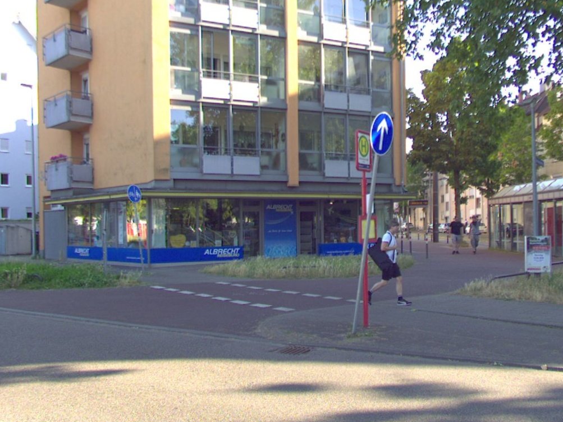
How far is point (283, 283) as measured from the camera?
51.8 feet

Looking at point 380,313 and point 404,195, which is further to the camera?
point 404,195

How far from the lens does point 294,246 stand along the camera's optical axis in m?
23.5

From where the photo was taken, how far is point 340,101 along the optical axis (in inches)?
903

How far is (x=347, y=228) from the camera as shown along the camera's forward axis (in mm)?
28158

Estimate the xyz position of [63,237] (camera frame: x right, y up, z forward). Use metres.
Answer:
(-10.21, -1.19, 26.75)

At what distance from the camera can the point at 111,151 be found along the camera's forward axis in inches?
919

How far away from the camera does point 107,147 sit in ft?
77.4

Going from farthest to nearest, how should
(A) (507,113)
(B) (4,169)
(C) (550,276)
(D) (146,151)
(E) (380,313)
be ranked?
(B) (4,169), (D) (146,151), (A) (507,113), (C) (550,276), (E) (380,313)

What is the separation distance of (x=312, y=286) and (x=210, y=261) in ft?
25.0

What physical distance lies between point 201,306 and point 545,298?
719 cm

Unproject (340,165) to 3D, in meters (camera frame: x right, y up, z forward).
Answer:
(2.47, 1.80, 22.91)

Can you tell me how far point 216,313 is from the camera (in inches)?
435

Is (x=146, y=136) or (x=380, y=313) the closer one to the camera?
(x=380, y=313)

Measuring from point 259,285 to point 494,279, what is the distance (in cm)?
659

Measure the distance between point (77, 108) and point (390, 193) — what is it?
1374 cm

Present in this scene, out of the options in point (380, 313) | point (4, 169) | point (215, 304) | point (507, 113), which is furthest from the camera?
point (4, 169)

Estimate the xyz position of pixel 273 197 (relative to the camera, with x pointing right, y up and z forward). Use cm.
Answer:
(-31, 52, 2158)

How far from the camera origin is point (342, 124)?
2462 cm

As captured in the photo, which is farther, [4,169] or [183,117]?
[4,169]

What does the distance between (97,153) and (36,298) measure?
468 inches

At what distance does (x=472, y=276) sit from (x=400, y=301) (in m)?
5.85

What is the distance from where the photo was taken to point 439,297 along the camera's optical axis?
12.4 m
